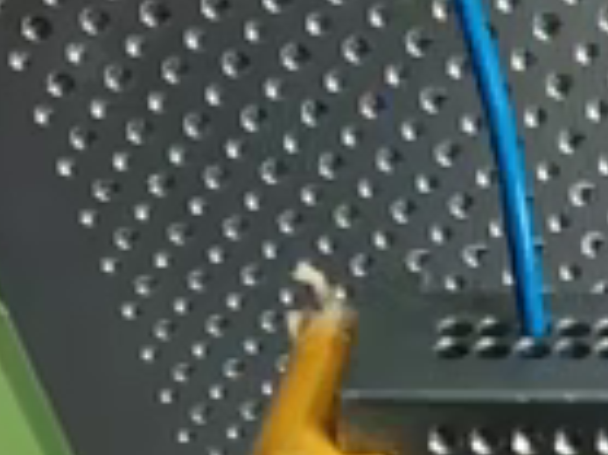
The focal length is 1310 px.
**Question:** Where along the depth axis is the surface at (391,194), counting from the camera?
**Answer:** approx. 43.3 cm

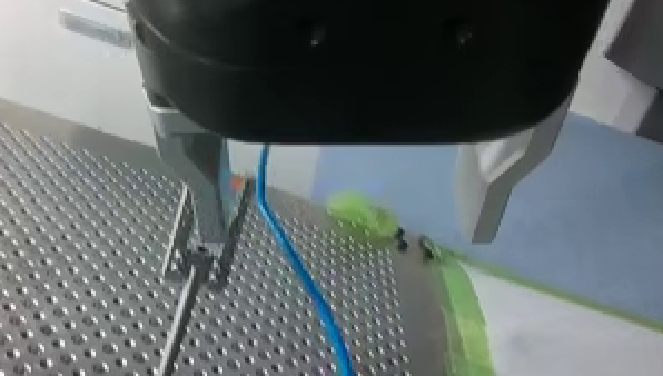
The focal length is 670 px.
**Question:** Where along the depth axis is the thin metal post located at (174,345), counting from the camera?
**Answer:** approx. 34.6 cm

